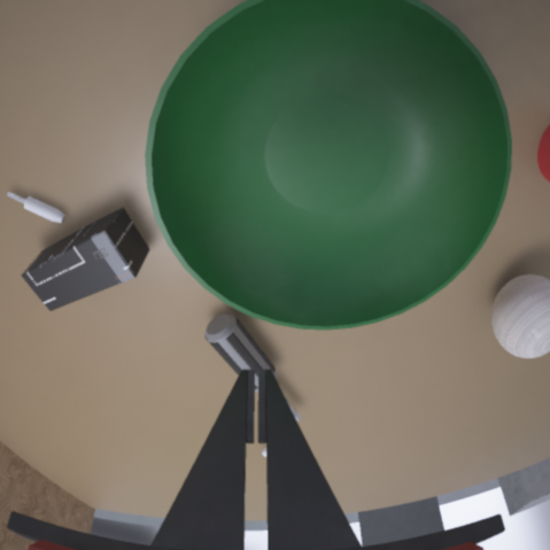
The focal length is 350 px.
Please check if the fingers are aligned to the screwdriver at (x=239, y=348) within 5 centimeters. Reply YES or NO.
NO
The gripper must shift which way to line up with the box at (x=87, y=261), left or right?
Left
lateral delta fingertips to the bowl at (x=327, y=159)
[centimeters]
4 centimeters to the right
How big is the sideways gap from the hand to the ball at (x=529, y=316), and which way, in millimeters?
191 millimeters to the right
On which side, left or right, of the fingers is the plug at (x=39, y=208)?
Left
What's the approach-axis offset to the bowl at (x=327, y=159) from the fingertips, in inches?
5 inches
